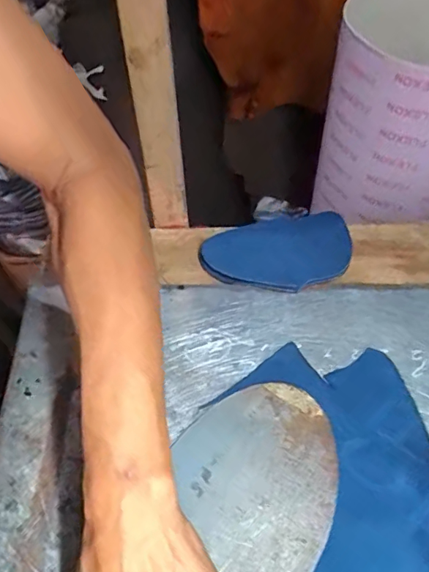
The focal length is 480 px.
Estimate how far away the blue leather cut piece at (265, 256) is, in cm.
51.1
